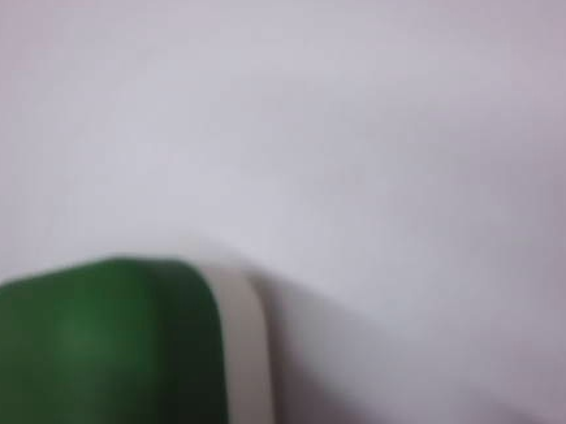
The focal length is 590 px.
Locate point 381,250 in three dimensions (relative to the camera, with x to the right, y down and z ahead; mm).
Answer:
(28, 11, 166)

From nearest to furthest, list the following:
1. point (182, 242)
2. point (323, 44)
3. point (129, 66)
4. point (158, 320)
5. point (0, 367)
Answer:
point (158, 320)
point (0, 367)
point (323, 44)
point (182, 242)
point (129, 66)

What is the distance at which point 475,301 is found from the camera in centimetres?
14.9

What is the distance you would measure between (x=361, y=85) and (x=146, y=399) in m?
0.108

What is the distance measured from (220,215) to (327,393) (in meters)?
0.072

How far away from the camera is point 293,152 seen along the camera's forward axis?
19.1 cm

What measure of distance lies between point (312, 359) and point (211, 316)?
41mm

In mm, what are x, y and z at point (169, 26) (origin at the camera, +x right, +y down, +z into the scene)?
(-46, -75, 239)

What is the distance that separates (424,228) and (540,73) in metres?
0.047

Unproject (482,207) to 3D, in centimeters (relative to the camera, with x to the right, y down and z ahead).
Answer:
(5.0, -0.1, 15.2)

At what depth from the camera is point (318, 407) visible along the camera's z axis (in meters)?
0.170

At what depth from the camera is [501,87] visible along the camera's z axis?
0.154 m

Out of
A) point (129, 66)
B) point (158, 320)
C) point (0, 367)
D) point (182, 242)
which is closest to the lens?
point (158, 320)

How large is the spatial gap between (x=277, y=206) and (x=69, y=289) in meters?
0.072

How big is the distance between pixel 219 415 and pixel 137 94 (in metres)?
0.149

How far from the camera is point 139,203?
9.16 inches

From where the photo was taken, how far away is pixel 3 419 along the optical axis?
6.06 inches

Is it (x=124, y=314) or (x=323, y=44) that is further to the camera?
(x=323, y=44)

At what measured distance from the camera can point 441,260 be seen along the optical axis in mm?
155

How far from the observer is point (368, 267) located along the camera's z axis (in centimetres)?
16.8

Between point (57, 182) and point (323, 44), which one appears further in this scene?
point (57, 182)

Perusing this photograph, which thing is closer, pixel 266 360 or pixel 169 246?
pixel 266 360

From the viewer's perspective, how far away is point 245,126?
20.5 cm
